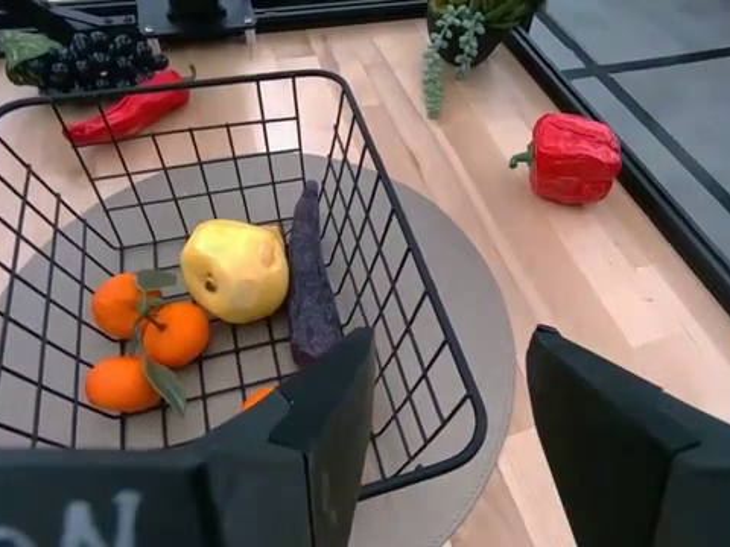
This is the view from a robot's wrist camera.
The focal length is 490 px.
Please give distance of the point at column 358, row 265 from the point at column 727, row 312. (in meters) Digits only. 0.321
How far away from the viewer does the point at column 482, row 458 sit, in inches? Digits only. 12.7
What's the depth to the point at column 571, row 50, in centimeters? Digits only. 226.8
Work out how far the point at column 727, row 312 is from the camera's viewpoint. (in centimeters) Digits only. 39.6
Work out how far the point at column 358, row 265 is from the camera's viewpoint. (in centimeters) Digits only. 41.0
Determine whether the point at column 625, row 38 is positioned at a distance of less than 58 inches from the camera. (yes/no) no
